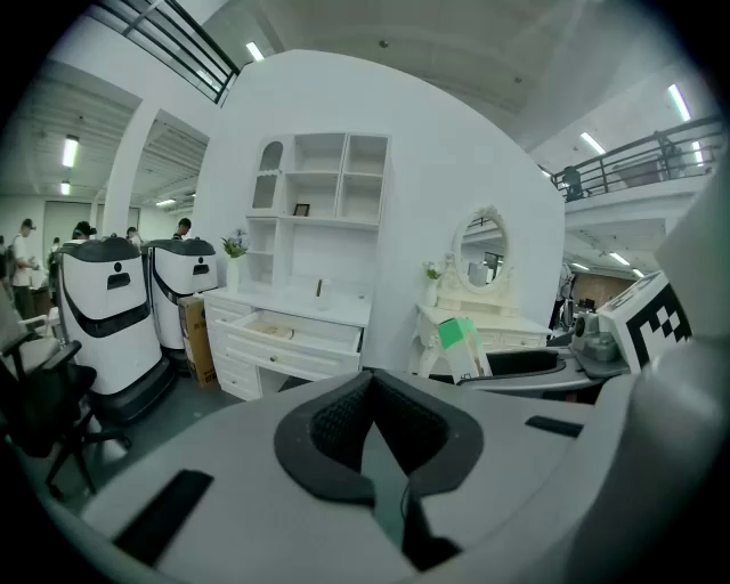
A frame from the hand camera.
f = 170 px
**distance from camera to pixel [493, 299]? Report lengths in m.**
1.287 m.

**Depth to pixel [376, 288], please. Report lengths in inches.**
53.7 in.

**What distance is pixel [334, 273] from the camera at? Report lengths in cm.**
137.4 cm.

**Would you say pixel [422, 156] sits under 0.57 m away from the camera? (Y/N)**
N.

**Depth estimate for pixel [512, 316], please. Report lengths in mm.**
1227 mm.

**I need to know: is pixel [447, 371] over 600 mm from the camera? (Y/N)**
Y.

